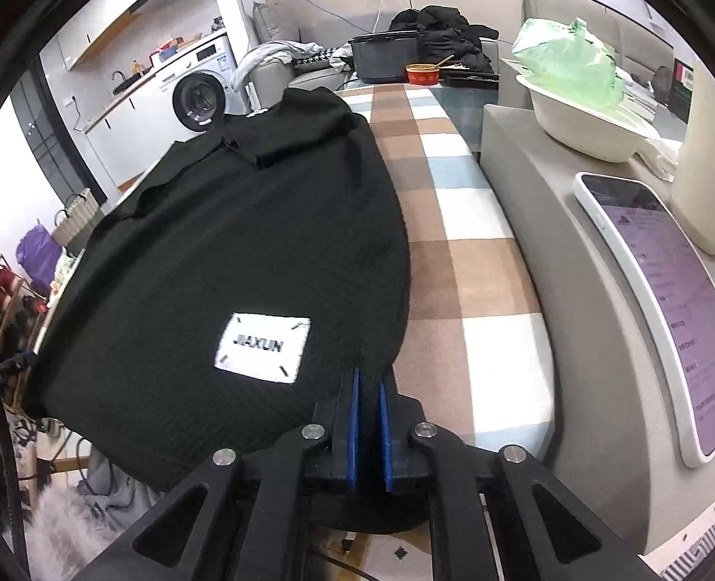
Measured in 3D, the distance from the black garment near (240, 243) to the table cover near (465, 243) is 18.1 cm.
Seen from the camera, the table cover near (465, 243) lies at a depth of 19.3 cm.
From where the picture was taken, the white label near (262, 348) is about 16.2 cm away.
